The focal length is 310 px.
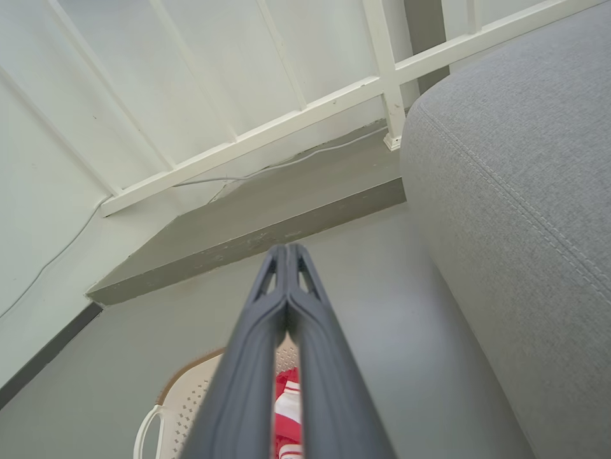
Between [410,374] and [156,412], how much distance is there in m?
0.384

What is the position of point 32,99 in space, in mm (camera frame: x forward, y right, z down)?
(674, -661, -316)

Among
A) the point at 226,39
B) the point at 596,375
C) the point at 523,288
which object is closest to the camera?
the point at 596,375

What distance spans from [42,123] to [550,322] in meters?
1.028

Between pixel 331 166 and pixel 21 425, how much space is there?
1060 millimetres

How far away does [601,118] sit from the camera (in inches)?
9.68

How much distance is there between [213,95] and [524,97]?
2.031ft

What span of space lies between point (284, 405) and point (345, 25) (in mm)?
891

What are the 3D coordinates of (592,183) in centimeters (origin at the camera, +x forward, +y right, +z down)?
(22.1, 19.3, -3.1)

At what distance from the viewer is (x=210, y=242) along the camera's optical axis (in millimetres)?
829

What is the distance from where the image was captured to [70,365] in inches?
31.25

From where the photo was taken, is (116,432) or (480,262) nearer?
(480,262)

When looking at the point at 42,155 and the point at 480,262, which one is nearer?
the point at 480,262

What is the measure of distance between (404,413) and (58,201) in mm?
939

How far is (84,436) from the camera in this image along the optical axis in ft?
2.011

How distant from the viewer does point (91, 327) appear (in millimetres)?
881

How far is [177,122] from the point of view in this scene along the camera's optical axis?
94.5 centimetres

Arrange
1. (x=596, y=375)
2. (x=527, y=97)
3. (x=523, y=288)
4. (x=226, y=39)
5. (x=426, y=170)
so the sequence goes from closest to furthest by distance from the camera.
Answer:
(x=596, y=375), (x=523, y=288), (x=527, y=97), (x=426, y=170), (x=226, y=39)

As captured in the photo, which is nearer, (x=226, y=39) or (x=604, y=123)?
(x=604, y=123)

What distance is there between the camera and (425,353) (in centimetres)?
50.4

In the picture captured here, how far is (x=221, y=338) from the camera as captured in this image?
0.676 m

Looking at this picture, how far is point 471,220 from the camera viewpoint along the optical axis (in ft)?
0.998

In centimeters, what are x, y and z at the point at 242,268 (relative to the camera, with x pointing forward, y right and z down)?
(81.9, -16.7, 10.3)
